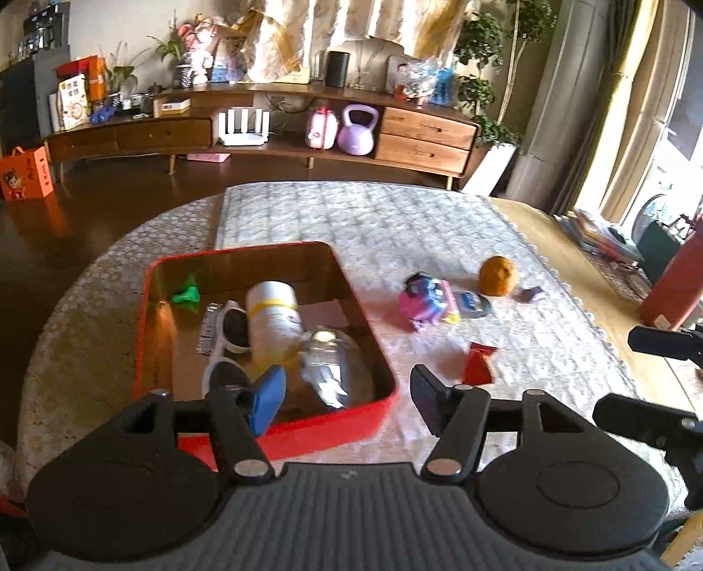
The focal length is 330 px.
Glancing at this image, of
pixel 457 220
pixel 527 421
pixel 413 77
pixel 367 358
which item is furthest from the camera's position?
pixel 413 77

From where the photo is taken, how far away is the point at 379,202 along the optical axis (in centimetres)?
54.5

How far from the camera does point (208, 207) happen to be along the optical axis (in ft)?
1.536

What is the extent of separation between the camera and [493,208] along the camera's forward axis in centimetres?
61.6

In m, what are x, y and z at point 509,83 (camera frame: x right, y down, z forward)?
(0.860, -1.124, 1.351)

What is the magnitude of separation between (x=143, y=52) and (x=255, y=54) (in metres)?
0.752

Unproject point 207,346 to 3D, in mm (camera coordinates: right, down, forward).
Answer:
(-126, 48, 272)

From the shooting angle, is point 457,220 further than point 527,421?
Yes

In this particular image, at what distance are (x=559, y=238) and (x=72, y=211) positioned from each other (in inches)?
78.70

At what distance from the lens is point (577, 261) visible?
54.3cm

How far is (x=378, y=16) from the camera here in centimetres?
121.8

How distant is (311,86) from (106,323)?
5.337ft

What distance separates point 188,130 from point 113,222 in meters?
0.586

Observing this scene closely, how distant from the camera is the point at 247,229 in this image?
1.389 ft

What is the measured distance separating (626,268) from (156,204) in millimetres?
1781

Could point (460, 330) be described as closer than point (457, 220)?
Yes

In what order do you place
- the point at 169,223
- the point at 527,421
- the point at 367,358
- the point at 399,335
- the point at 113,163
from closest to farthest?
the point at 527,421, the point at 367,358, the point at 399,335, the point at 169,223, the point at 113,163

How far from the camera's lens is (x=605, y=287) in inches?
19.62

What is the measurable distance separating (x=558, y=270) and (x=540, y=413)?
1.742 feet

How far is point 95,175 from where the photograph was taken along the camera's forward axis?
1466 millimetres

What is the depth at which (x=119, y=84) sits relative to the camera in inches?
51.56

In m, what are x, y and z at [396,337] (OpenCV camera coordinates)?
(0.049, 0.046, 0.334)

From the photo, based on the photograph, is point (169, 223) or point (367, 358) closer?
point (367, 358)
